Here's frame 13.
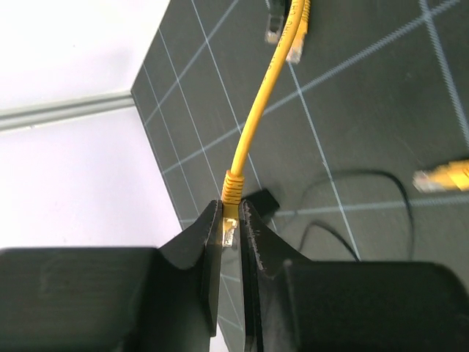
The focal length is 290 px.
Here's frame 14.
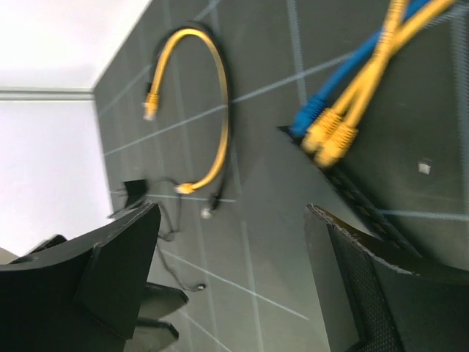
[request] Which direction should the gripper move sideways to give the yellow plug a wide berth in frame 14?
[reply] left
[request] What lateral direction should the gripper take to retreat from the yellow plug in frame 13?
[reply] left
